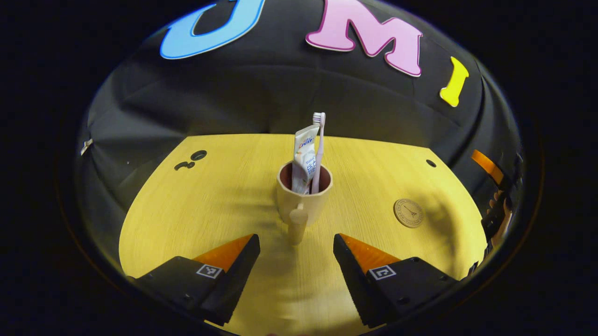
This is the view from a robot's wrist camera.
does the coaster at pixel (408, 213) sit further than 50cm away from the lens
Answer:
No
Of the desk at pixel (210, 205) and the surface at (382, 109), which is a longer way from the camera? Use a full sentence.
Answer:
Of the desk at pixel (210, 205) and the surface at (382, 109), the camera is farther from the surface at (382, 109).
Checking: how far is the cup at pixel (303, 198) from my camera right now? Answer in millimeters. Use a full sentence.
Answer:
The cup at pixel (303, 198) appears at a camera distance of 175mm.
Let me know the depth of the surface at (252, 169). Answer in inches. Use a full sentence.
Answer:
The z-distance from the camera to the surface at (252, 169) is 13.6in.
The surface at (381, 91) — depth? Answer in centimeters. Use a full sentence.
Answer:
The surface at (381, 91) sits 31.5cm from the camera.
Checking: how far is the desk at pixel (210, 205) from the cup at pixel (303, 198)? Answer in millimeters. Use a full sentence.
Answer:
From the desk at pixel (210, 205) to the cup at pixel (303, 198) it is 197mm.
